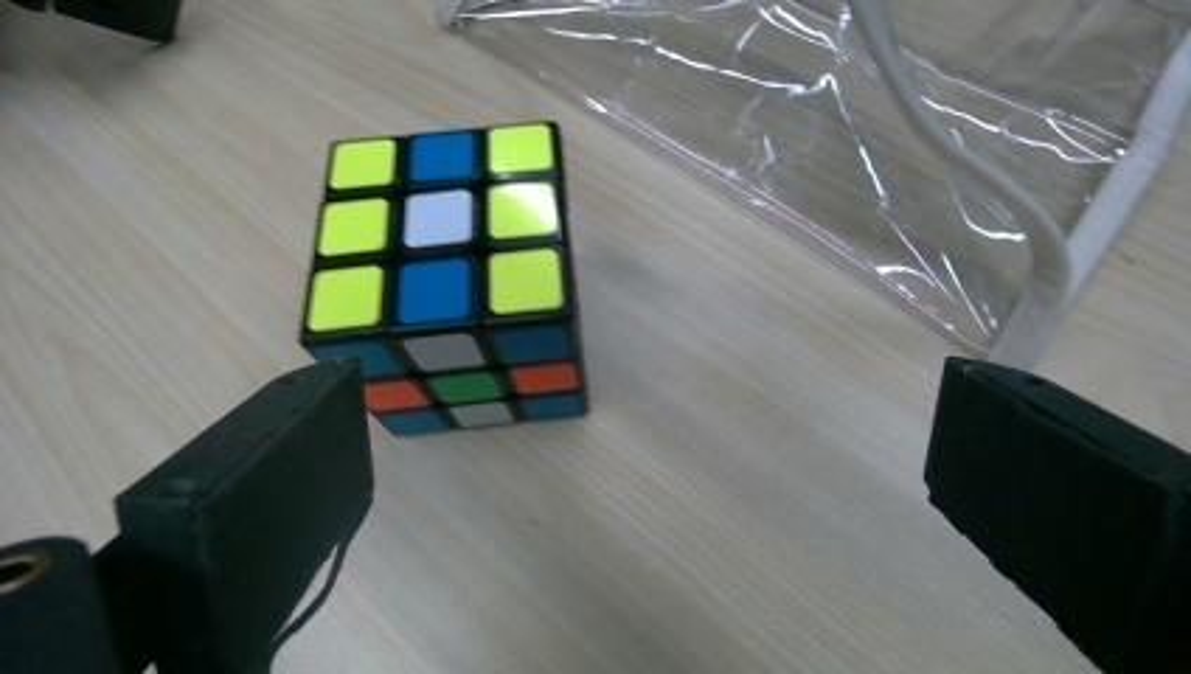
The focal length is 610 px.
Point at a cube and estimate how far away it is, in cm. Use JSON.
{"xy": [442, 265], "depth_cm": 12.8}
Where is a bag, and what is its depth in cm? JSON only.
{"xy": [869, 155], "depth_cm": 21.1}
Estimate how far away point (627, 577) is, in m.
0.15
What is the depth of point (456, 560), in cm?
15.3
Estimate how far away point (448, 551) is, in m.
0.15
